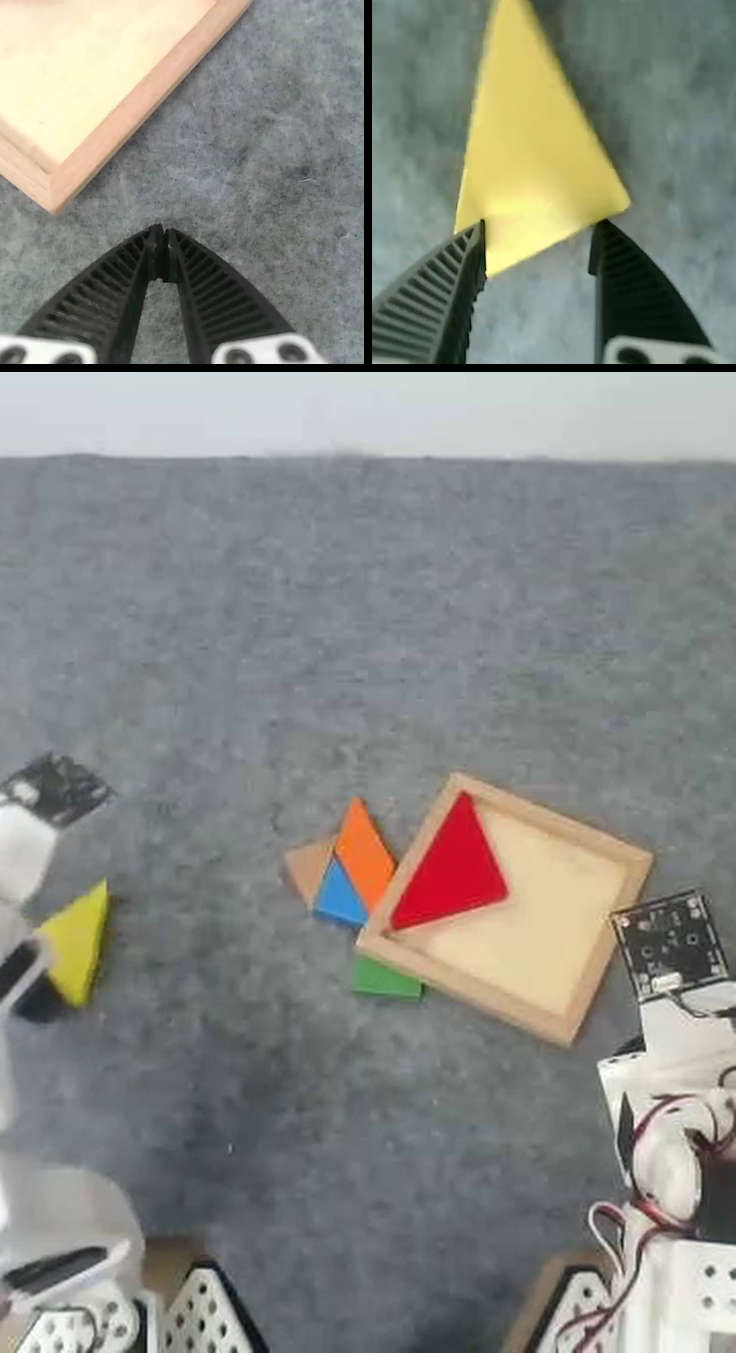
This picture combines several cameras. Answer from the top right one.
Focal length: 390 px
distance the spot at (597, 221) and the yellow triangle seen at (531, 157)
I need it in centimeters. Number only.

3.0

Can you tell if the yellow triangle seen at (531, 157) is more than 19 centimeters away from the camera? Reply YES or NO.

NO

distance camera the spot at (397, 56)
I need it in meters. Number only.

0.106

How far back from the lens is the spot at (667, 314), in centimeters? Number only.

8.8

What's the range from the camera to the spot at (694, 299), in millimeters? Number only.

146

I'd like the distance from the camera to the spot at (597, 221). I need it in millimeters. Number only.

127

